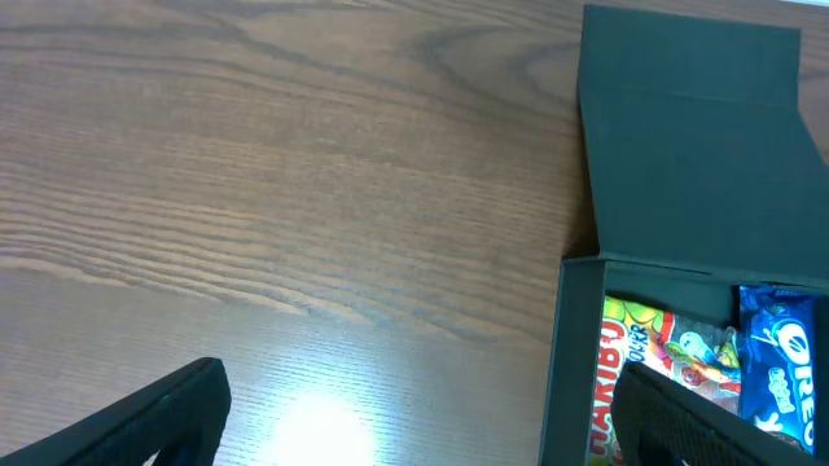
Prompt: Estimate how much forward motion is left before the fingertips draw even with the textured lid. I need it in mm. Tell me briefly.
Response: 250 millimetres forward.

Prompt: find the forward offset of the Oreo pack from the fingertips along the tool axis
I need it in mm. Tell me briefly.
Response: Estimated 180 millimetres.

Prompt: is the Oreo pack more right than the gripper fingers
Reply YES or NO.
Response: YES

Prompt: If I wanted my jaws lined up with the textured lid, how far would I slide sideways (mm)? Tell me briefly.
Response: Maybe 233 millimetres to the right.

